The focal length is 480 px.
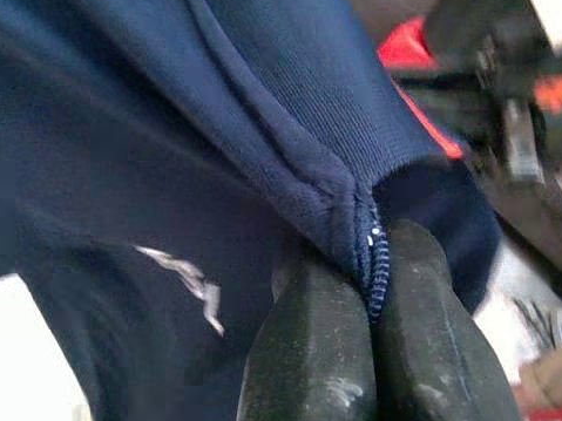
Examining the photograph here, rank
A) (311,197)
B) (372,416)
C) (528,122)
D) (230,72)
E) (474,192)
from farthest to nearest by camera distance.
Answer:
(528,122) > (474,192) > (230,72) > (311,197) > (372,416)

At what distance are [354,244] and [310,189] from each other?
0.046ft

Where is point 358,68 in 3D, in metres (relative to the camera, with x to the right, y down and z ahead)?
(0.016, -0.030, 0.097)

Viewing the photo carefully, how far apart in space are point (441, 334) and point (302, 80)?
0.057 m

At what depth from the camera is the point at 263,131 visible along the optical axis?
0.089 m

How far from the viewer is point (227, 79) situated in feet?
0.322

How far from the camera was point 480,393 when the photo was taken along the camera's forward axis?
0.176ft

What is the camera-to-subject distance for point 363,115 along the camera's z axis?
89 millimetres

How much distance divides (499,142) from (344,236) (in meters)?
0.137

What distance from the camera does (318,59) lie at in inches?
3.80

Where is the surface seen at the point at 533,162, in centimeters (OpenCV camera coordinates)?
(9.5, -1.8, 16.9)

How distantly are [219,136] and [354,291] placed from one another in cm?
4.2

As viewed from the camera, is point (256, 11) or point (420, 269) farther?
point (256, 11)

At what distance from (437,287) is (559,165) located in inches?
5.22

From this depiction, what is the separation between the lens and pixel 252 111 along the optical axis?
9.2 centimetres

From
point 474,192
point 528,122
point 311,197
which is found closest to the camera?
point 311,197

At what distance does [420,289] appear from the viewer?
2.53 inches

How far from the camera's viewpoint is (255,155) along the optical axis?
0.086 metres

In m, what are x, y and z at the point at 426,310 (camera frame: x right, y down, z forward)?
(0.019, 0.013, 0.061)

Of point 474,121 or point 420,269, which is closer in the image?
point 420,269

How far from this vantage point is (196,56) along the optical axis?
10.1cm

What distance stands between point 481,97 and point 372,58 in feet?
0.323

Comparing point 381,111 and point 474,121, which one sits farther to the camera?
point 474,121
